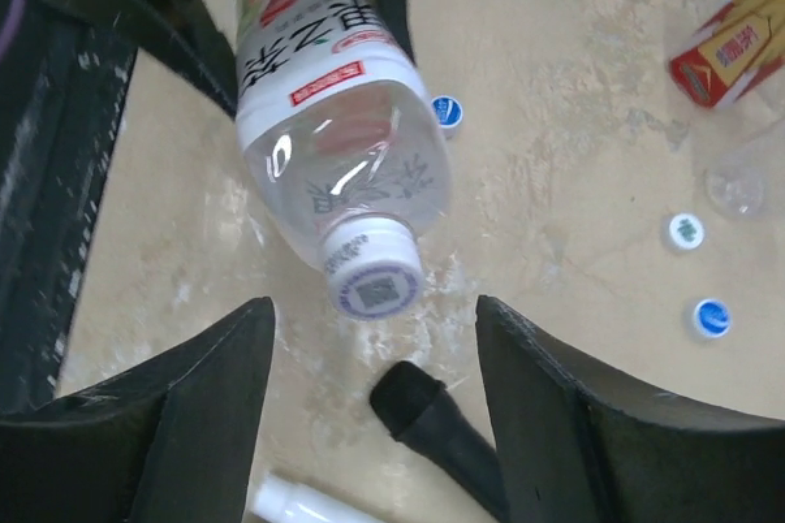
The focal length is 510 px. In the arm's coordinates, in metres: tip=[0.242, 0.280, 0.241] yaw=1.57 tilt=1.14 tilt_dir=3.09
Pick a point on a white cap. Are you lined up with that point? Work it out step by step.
White cap: pixel (685, 233)
Spot straight below the gripper: (372, 311)
Offset right in the picture ≈ 0.265 m
Offset up in the picture ≈ 0.091 m
Picture right, in the arm's axes = (cos(yaw), sin(yaw)) = (cos(1.57), sin(1.57)) = (0.001, 1.000)
Picture up, in the arm's axes = (-sin(yaw), cos(yaw)) = (-1.000, 0.001)
Move = offset right × picture right + offset up × picture up = 0.265 × (0.001, 1.000) + 0.091 × (-1.000, 0.001) = (-0.091, 0.265) m
New position = tip + move = (0.242, 0.280) + (-0.091, 0.265) = (0.151, 0.545) m
Distance to move = √((-0.091)² + 0.265²) = 0.280 m
Lined up (within 0.02 m)? 0.280 ≥ 0.02, so no
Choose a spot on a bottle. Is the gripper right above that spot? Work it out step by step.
Bottle: pixel (340, 138)
Spot straight below the gripper: (372, 311)
Offset right in the picture ≈ -0.010 m
Offset up in the picture ≈ 0.056 m
Picture right, in the arm's axes = (cos(yaw), sin(yaw)) = (cos(1.57), sin(1.57)) = (0.001, 1.000)
Picture up, in the arm's axes = (-sin(yaw), cos(yaw)) = (-1.000, 0.001)
Move = offset right × picture right + offset up × picture up = -0.010 × (0.001, 1.000) + 0.056 × (-1.000, 0.001) = (-0.056, -0.010) m
New position = tip + move = (0.242, 0.280) + (-0.056, -0.010) = (0.186, 0.270) m
Distance to move = √((-0.056)² + (-0.010)²) = 0.057 m
Lined up (within 0.02 m)? 0.057 ≥ 0.02, so no
